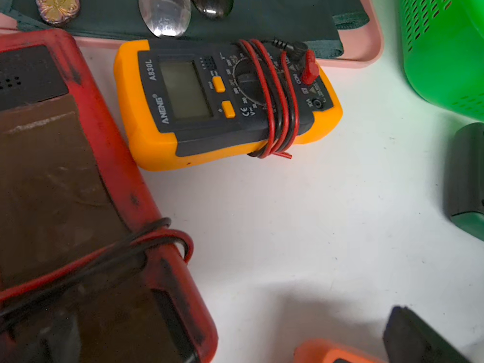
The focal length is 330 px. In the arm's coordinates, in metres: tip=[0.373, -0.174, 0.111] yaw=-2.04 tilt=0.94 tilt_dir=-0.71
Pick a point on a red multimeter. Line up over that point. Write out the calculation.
Red multimeter: pixel (16, 166)
Going straight down, the gripper lands at: (194, 314)
Offset right in the picture ≈ -0.083 m
Offset up in the picture ≈ 0.056 m
Picture right, in the arm's axes = (cos(yaw), sin(yaw)) = (cos(-2.04), sin(-2.04)) = (-0.452, -0.892)
Picture up, in the arm's axes = (-sin(yaw), cos(yaw)) = (0.892, -0.452)
Move = offset right × picture right + offset up × picture up = -0.083 × (-0.452, -0.892) + 0.056 × (0.892, -0.452) = (0.087, 0.049) m
New position = tip + move = (0.373, -0.174) + (0.087, 0.049) = (0.460, -0.125) m
Length of the move = √(0.087² + 0.049²) = 0.100 m
Lined up before the move (within 0.02 m)? 0.100 ≥ 0.02, so no
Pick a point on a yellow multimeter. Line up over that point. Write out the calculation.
Yellow multimeter: pixel (227, 100)
Going straight down, the gripper lands at: (194, 314)
Offset right in the picture ≈ 0.012 m
Offset up in the picture ≈ 0.102 m
Picture right, in the arm's axes = (cos(yaw), sin(yaw)) = (cos(-2.04), sin(-2.04)) = (-0.452, -0.892)
Picture up, in the arm's axes = (-sin(yaw), cos(yaw)) = (0.892, -0.452)
Move = offset right × picture right + offset up × picture up = 0.012 × (-0.452, -0.892) + 0.102 × (0.892, -0.452) = (0.086, -0.057) m
New position = tip + move = (0.373, -0.174) + (0.086, -0.057) = (0.459, -0.231) m
Length of the move = √(0.086² + (-0.057)²) = 0.103 m
Lined up before the move (within 0.02 m)? 0.103 ≥ 0.02, so no
